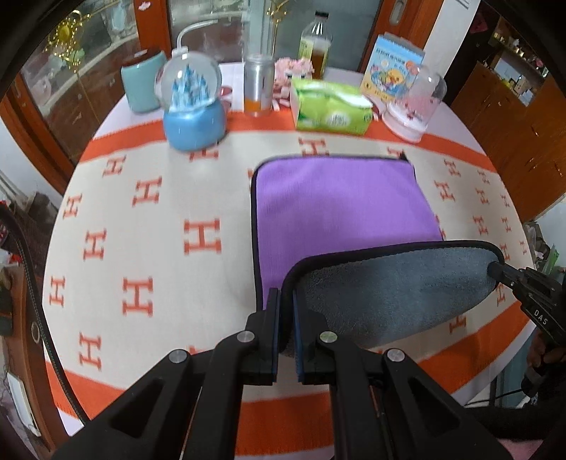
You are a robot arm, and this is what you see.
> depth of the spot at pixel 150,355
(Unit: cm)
18.7 cm
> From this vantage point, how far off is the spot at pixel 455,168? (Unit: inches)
14.9 in
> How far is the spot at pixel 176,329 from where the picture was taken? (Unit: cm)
20.5 cm
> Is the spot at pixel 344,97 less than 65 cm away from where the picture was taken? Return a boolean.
true
